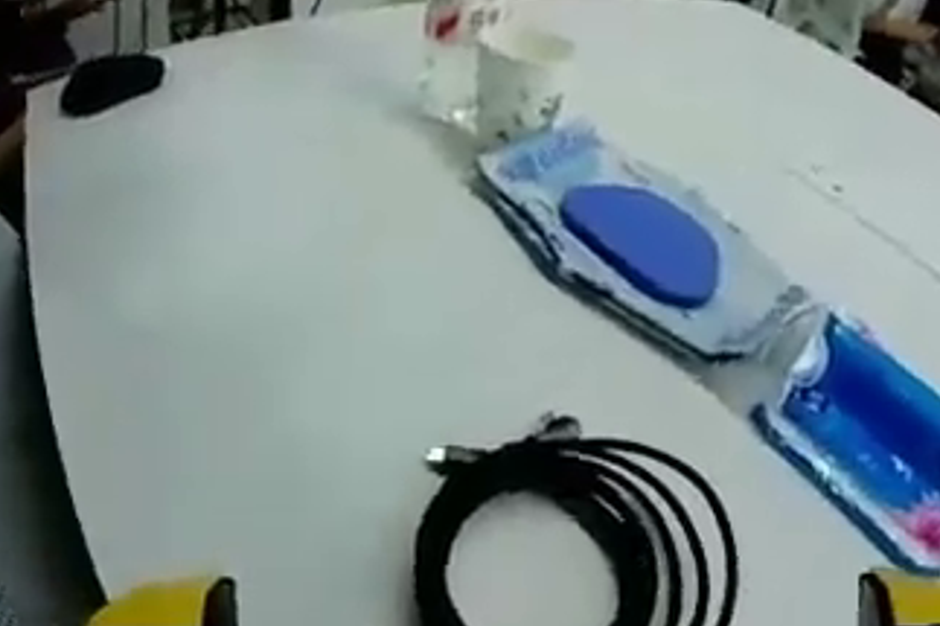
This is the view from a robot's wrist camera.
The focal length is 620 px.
To put the blue disc at the paper cup, which way in the frame must it move? Answer with up or down.

up

is the paper cup left or right of the black mouse in this picture?

right

For a robot that picked up the blue disc, which way would it carry it to reach the black mouse, left or right in the frame?

left

